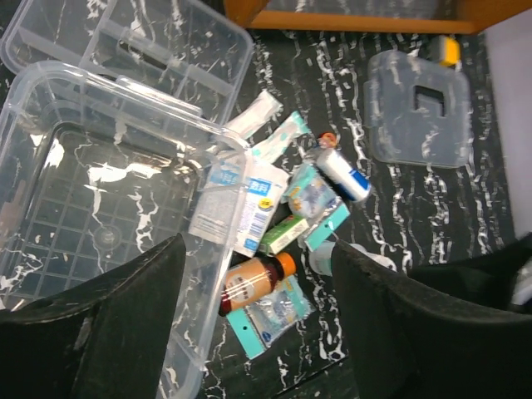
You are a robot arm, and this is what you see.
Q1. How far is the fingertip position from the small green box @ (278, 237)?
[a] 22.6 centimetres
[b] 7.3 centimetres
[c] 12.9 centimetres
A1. [a] 22.6 centimetres

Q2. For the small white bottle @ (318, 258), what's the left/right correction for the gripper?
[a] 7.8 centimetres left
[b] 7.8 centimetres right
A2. [b] 7.8 centimetres right

